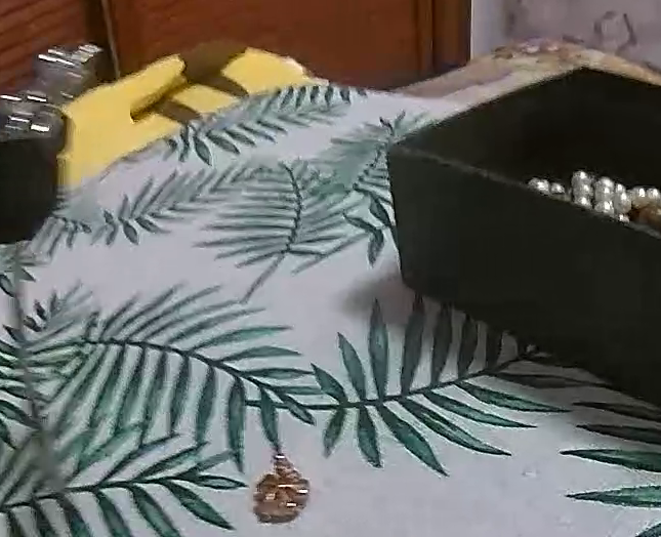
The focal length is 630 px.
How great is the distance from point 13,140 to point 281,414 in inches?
4.75

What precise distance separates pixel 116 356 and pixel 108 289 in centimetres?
5.2

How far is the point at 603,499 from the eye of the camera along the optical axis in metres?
0.14

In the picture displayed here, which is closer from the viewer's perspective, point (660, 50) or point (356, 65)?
point (356, 65)

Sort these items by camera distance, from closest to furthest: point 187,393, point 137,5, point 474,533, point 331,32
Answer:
point 474,533 → point 187,393 → point 137,5 → point 331,32

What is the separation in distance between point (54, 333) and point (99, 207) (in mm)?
119

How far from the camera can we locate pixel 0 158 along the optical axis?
0.318 feet

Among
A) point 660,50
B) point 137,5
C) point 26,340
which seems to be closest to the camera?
point 26,340

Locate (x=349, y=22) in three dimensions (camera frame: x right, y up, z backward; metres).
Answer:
(0.013, 0.490, -1.187)

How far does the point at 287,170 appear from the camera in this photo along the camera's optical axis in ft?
1.12

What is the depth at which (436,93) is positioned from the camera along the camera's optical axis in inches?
44.89

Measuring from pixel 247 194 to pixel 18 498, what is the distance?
18.7 centimetres

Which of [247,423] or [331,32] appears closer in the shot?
[247,423]

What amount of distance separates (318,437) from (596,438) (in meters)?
0.08

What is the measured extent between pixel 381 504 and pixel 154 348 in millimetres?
115

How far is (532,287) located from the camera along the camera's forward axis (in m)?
0.18

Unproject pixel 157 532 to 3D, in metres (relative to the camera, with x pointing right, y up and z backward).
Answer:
(-0.051, -0.069, -0.161)

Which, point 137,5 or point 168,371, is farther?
point 137,5

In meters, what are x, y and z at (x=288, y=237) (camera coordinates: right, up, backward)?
(-0.019, 0.014, -0.278)

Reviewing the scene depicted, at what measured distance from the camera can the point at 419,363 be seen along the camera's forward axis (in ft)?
0.64

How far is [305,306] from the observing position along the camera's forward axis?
0.23m

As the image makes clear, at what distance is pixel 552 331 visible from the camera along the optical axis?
184mm

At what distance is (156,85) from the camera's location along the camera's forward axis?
700mm
